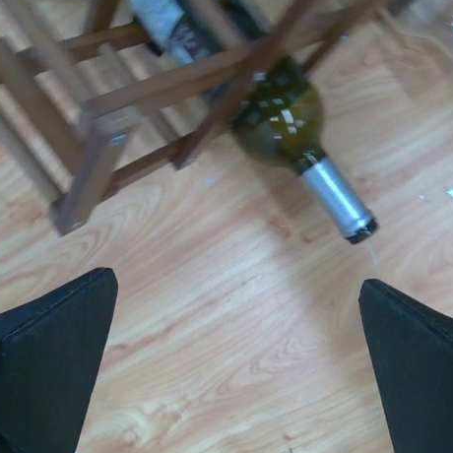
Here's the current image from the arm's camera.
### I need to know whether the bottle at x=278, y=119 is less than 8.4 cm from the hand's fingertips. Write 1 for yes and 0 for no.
0

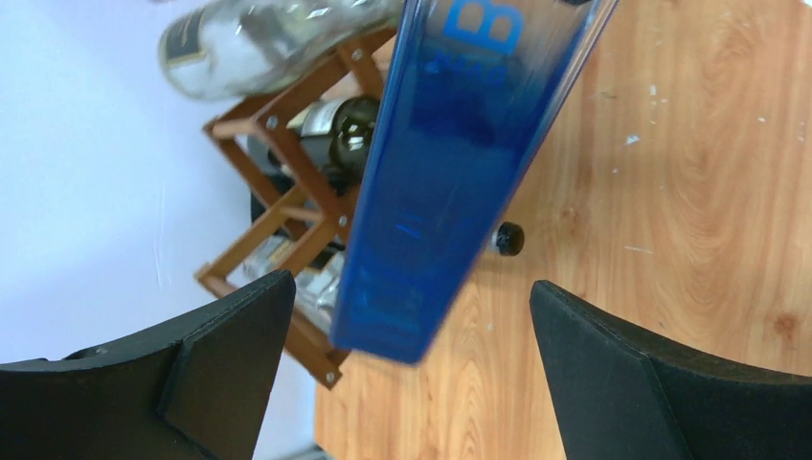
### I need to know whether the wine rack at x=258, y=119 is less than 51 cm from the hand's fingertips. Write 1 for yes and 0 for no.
1

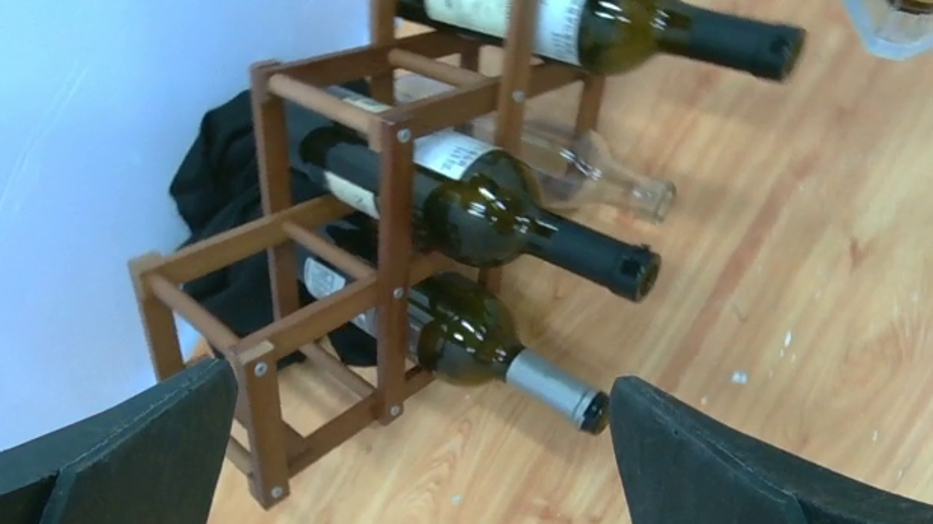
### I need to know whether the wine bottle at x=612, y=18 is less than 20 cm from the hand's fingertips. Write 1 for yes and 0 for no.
0

